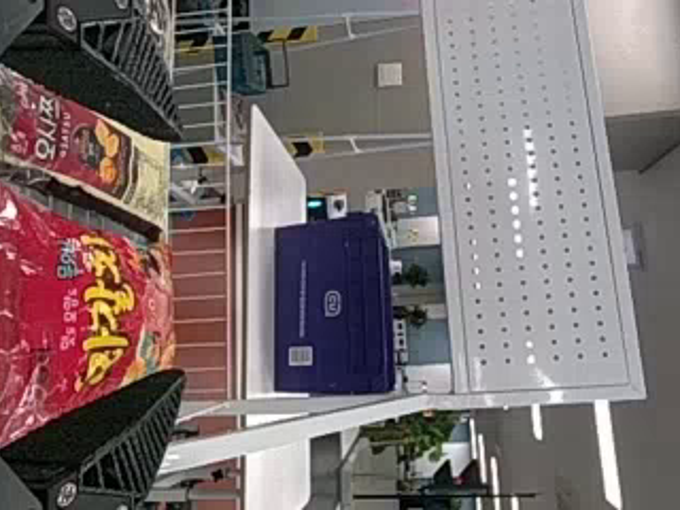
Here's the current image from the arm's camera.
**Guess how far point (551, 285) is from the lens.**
approximately 0.47 meters

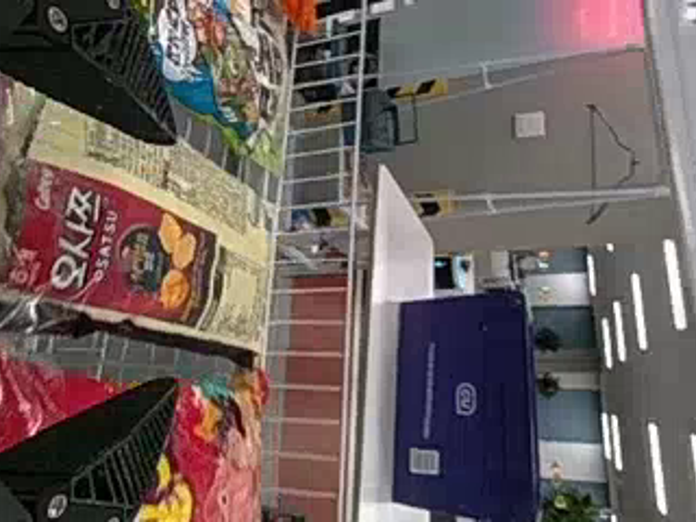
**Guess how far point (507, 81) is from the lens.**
approximately 2.22 meters

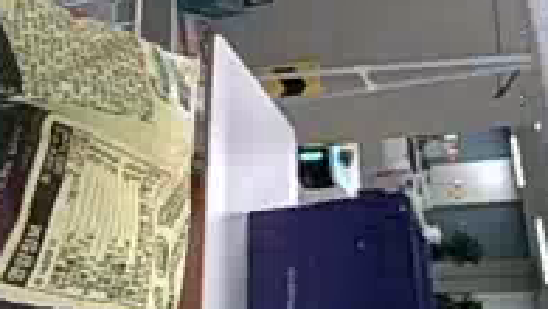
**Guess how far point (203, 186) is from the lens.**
approximately 1.12 meters

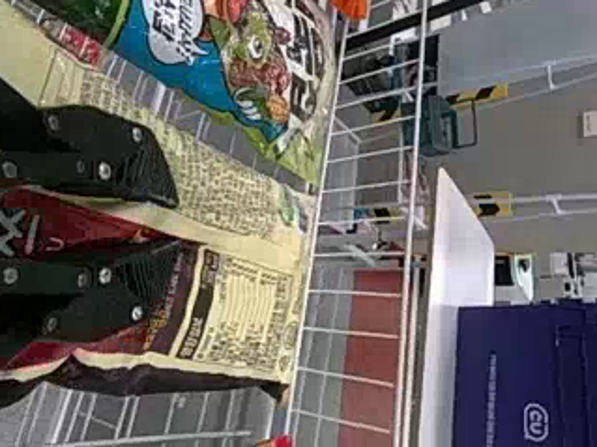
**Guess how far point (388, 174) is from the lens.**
approximately 2.09 meters

